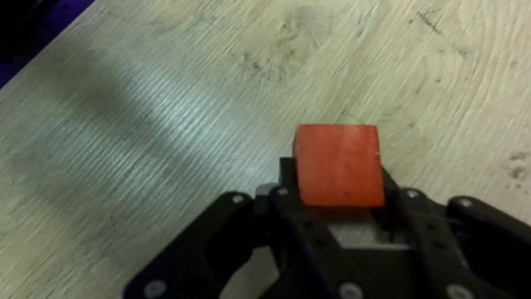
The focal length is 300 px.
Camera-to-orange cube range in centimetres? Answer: 14.1 centimeters
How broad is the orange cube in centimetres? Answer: 3.9 centimeters
